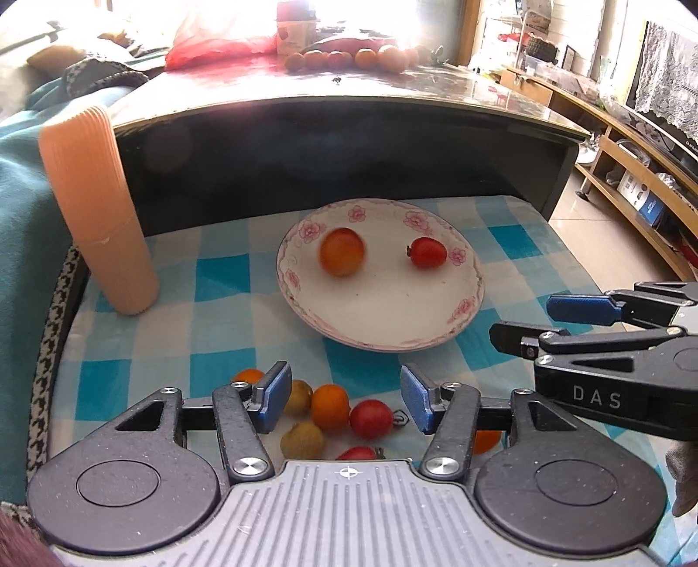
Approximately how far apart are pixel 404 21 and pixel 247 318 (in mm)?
2712

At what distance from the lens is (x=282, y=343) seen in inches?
9.81

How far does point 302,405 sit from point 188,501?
0.158 m

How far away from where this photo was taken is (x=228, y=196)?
0.310m

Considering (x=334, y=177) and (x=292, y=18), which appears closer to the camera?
(x=334, y=177)

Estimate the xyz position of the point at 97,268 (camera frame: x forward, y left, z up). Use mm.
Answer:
(199, 195, 21)

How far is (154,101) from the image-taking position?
10.27 inches

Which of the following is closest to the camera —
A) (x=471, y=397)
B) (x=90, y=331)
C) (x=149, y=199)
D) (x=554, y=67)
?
(x=471, y=397)

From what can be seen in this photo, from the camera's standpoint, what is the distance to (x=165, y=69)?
18.89 inches

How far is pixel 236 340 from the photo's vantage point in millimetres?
247

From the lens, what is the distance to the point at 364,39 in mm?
371

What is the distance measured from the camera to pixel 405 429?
21.0 centimetres

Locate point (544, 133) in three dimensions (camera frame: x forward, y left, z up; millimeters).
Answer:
(313, -243, 200)

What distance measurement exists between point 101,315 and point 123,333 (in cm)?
3.8

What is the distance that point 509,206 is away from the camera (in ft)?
1.267

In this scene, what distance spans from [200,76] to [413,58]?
0.361 meters

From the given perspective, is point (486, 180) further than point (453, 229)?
Yes

